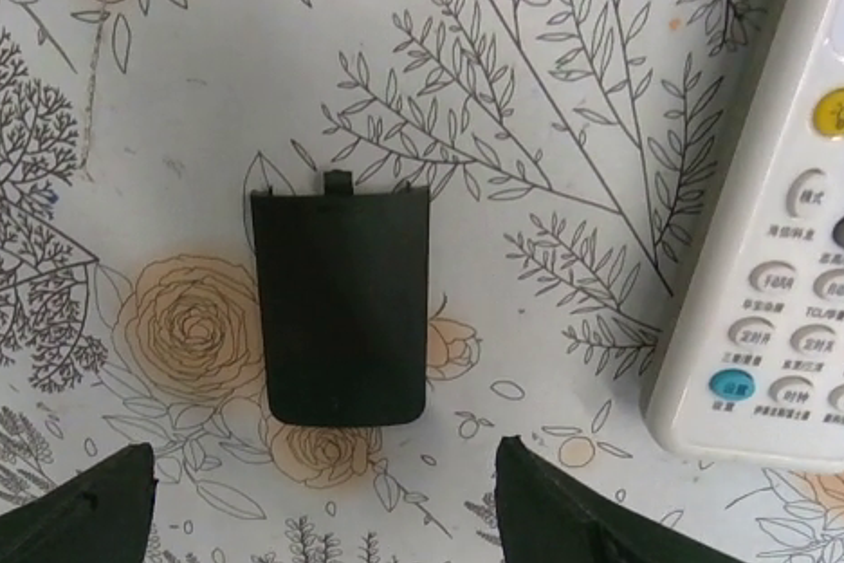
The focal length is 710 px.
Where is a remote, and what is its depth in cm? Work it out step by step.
Location: (776, 374)
Endpoints: (775, 11), (775, 466)
Size in the image = 466 - 11 = 455 px
Actual size ~ 9.0 cm
Depth = focal length * actual size / size in the image = 710 * 9.0 / 455 = 14.0 cm
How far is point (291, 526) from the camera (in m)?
0.19
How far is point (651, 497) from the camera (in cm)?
18.3
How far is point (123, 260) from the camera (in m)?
0.16
